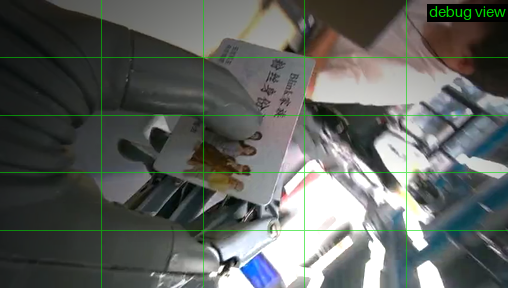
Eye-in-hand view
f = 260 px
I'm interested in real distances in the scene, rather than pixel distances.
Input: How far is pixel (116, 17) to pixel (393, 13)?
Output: approximately 33.8 cm
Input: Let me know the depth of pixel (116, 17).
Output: approximately 32.9 cm
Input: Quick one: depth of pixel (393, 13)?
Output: approximately 29.2 cm
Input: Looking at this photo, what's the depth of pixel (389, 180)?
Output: approximately 194.6 cm
